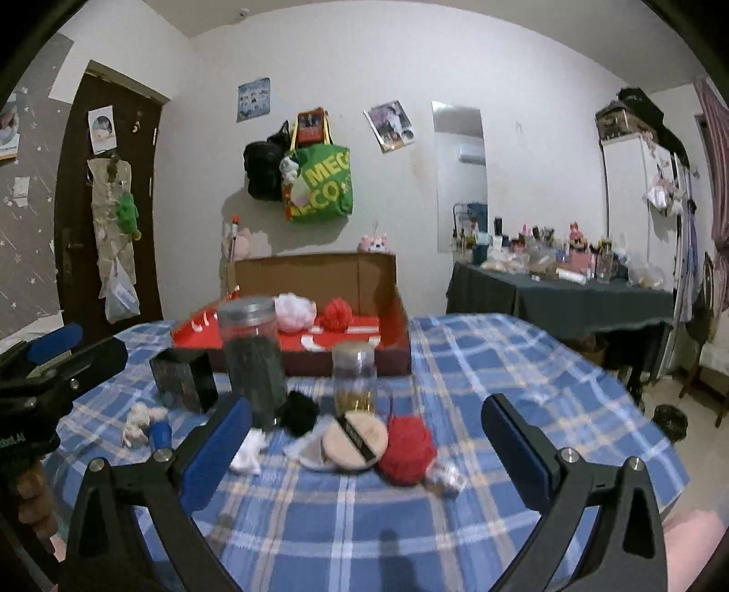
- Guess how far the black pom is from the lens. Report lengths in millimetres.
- Approx. 250 mm.
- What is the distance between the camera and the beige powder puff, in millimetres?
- Approx. 211 mm.
